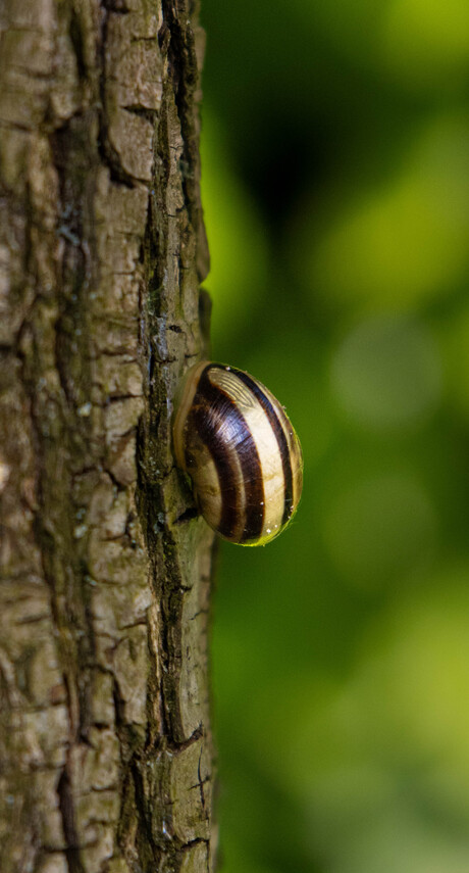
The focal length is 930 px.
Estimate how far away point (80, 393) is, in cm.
7.9
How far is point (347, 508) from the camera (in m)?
0.126
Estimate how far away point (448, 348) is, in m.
0.122
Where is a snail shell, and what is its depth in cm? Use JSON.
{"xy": [237, 452], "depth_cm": 9.7}
